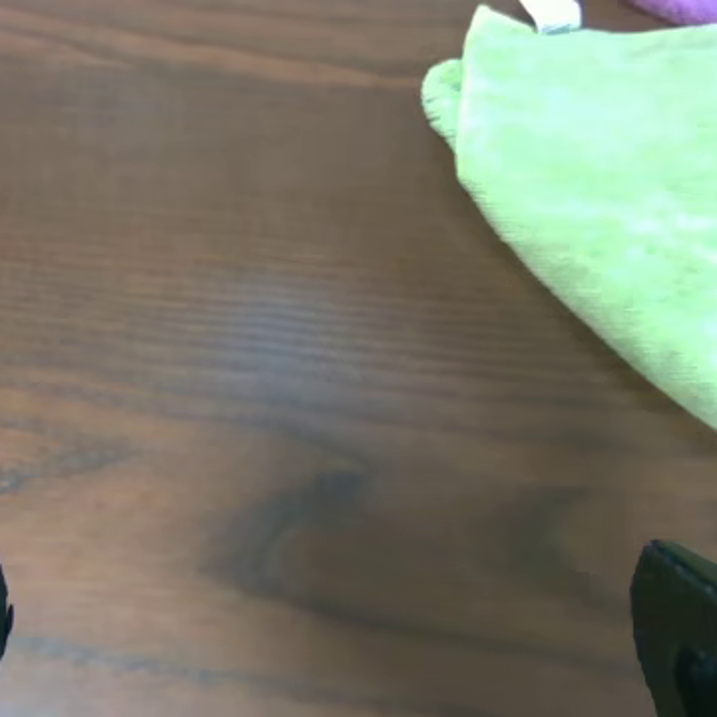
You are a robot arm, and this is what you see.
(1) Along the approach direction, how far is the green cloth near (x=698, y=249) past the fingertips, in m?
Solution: 0.176 meters
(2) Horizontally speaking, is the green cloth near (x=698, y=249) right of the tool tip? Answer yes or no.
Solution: yes
